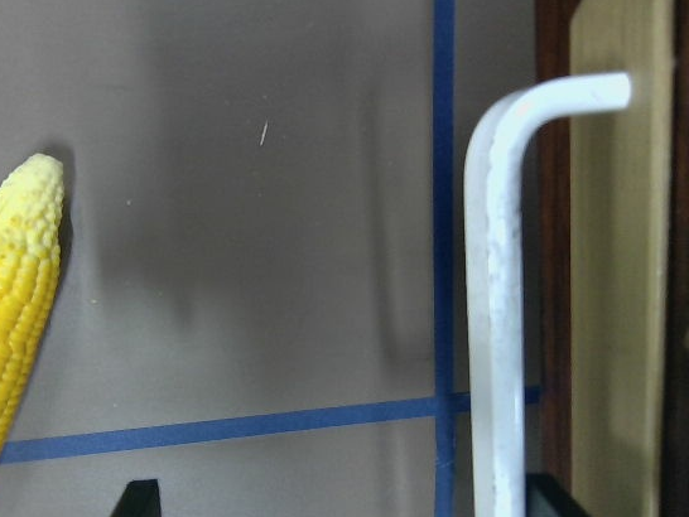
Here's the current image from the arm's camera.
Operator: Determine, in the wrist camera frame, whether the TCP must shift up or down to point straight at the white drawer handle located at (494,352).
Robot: up
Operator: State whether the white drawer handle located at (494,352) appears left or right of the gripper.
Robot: right
